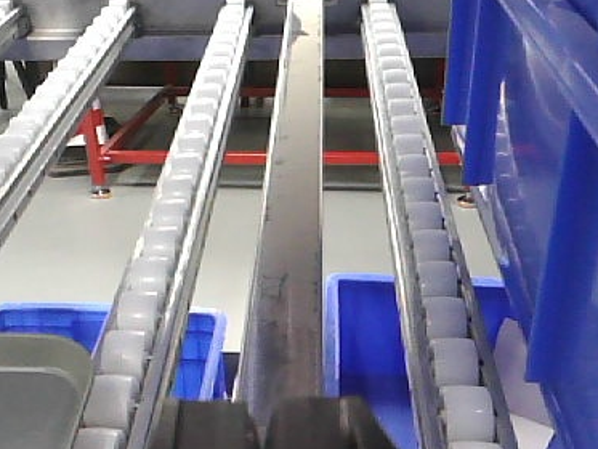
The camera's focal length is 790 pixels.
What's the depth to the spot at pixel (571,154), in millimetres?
309 mm from the camera.
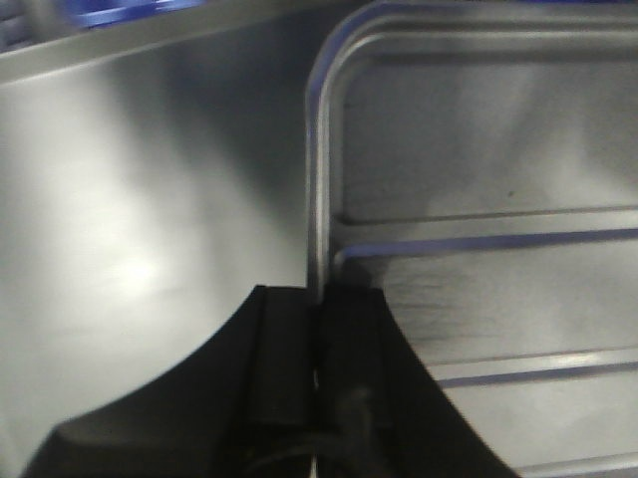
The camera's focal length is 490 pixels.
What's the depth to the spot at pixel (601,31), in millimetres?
113 mm from the camera.
